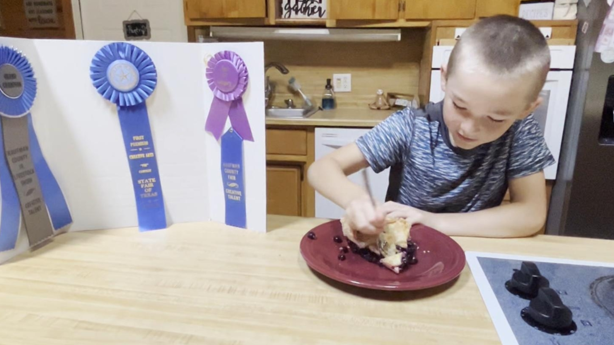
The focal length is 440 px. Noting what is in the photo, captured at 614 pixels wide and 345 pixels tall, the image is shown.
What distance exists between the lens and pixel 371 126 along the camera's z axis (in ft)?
7.46

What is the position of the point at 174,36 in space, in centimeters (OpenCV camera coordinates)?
(-89, -91, 291)

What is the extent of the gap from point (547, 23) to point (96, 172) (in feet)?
6.71

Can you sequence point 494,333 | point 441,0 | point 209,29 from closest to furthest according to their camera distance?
1. point 494,333
2. point 441,0
3. point 209,29

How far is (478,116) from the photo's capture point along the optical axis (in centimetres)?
75

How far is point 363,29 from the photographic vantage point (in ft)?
8.14

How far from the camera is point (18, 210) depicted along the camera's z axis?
0.74 m

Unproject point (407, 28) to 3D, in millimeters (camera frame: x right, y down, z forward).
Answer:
(605, -870, 2607)

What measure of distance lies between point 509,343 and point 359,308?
187 mm

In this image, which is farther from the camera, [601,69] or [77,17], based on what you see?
[77,17]

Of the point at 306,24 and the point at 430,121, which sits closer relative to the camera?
the point at 430,121

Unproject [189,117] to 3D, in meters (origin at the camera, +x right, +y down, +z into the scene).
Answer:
(-0.23, -0.11, 0.84)

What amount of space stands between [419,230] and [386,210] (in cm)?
7

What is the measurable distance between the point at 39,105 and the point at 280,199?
1807 mm

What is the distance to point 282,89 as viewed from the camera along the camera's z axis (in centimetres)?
286

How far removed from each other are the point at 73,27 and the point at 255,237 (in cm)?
285

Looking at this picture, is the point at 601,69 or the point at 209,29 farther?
the point at 209,29

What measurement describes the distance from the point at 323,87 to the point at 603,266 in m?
2.28

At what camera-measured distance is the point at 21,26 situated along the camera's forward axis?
122 inches

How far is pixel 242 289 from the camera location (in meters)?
0.64

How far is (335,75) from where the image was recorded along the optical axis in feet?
9.20

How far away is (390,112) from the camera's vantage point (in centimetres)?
260

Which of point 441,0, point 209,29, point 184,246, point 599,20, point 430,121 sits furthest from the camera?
point 209,29
